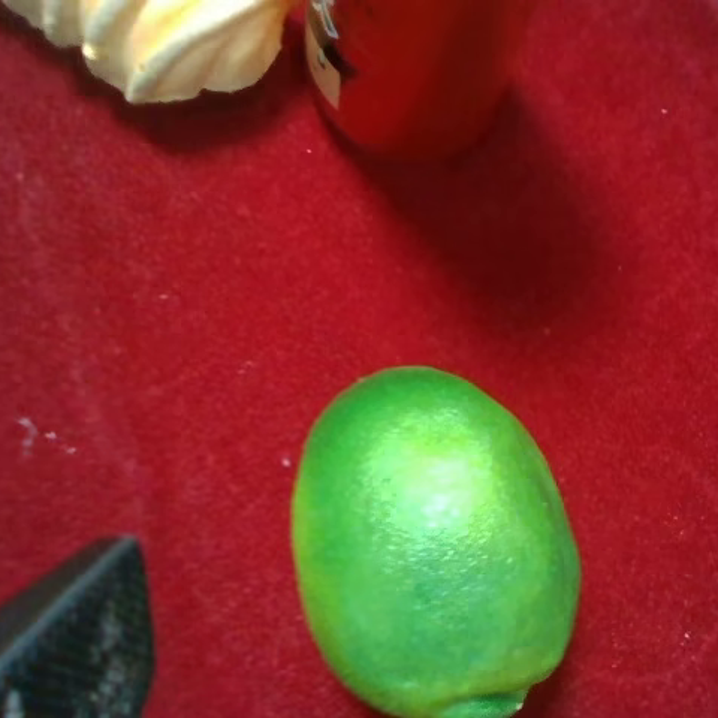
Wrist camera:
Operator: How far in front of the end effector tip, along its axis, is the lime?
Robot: Approx. 5.7 cm
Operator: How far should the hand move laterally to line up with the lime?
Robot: 0.8 cm to the left
